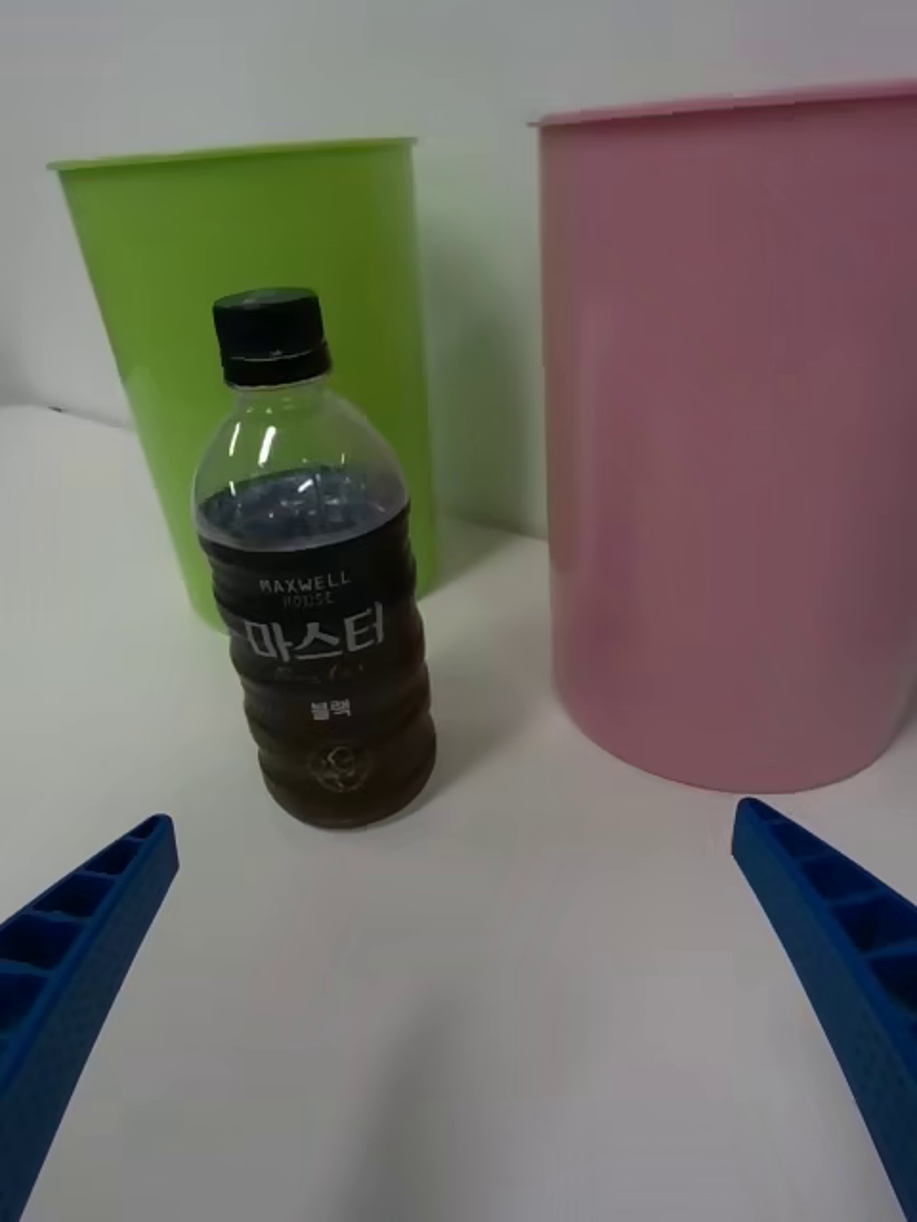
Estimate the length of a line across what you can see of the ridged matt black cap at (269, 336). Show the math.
True span: about 2.9 cm
Endpoints: (220, 346), (322, 327)
Apparent span = sqrt((322 - 220)^2 + (346 - 327)^2) = 104 px
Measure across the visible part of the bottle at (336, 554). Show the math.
True span: about 6.2 cm
Endpoints: (212, 568), (410, 546)
Apparent span = sqrt((410 - 212)^2 + (568 - 546)^2) = 199 px
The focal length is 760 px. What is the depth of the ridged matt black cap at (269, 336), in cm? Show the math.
Distance from the camera = focal length * true span / apparent span = 760 * 2.9 / 104 = 21.2 cm
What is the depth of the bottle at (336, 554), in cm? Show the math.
Distance from the camera = focal length * true span / apparent span = 760 * 6.2 / 199 = 23.7 cm
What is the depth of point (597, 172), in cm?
20.0
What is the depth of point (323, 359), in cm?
21.8
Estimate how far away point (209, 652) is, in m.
0.391
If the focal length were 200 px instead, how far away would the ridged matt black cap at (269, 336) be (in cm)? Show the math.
Distance from the camera = focal length * true span / apparent span = 200 * 2.9 / 104 = 5.6 cm
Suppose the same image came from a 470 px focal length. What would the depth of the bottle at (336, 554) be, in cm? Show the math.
Distance from the camera = focal length * true span / apparent span = 470 * 6.2 / 199 = 14.6 cm
